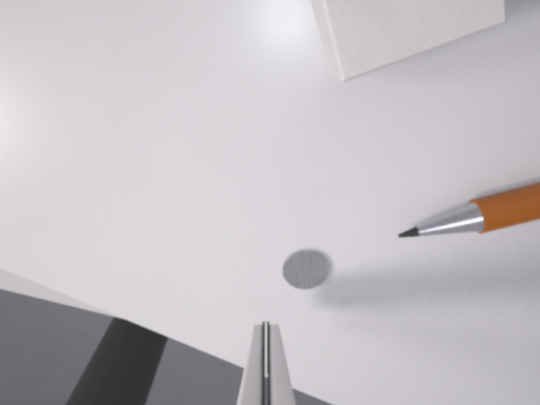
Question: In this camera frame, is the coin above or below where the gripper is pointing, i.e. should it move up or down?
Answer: up

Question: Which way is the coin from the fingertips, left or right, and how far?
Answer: 1.8 cm to the right

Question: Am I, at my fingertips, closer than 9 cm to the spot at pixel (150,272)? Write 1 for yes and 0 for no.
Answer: 1

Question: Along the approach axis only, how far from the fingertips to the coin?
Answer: 2.4 cm

